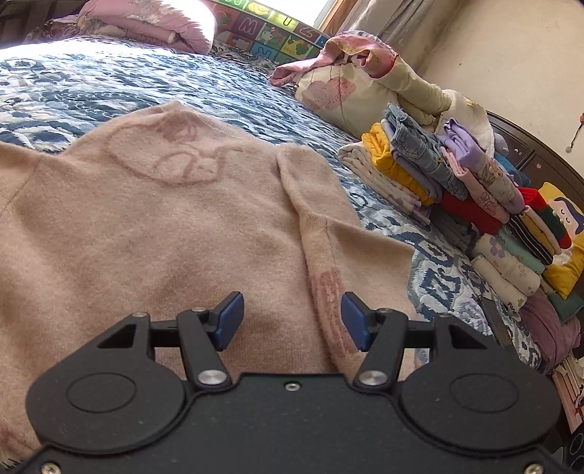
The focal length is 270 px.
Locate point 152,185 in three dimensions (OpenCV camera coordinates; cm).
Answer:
(-11.9, -4.2, 20.5)

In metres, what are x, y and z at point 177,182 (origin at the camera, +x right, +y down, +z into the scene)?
(-0.103, -0.047, 0.225)

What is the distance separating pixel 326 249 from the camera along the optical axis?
0.230 m

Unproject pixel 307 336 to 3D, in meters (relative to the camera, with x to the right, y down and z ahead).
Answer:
(0.010, 0.069, 0.177)

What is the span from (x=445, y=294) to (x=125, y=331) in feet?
1.358

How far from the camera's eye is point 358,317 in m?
0.101

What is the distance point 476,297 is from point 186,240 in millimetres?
502

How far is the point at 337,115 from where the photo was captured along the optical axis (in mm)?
947

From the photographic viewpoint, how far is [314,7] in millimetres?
1395

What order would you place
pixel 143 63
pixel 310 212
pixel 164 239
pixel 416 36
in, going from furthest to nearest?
pixel 416 36, pixel 143 63, pixel 310 212, pixel 164 239

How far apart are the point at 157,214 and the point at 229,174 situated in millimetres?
110

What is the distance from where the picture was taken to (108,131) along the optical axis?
0.206 metres

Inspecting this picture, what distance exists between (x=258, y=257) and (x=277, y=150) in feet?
0.763

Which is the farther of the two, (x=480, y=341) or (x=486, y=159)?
(x=486, y=159)

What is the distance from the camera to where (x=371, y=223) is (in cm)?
41.4

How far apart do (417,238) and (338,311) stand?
0.351 meters

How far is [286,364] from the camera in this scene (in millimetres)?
157

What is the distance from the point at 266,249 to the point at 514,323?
0.597 metres

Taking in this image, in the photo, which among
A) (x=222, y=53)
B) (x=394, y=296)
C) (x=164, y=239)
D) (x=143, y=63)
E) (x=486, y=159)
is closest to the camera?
(x=164, y=239)

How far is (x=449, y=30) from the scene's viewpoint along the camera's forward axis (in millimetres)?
1394

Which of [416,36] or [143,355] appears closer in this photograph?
[143,355]

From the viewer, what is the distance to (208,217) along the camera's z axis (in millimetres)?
215

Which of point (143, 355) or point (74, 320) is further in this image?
point (74, 320)
